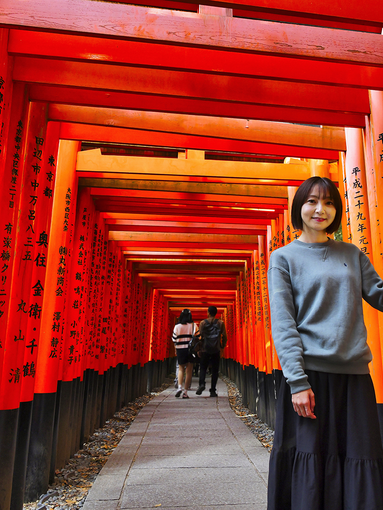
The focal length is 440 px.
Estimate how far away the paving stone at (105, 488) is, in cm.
353.9
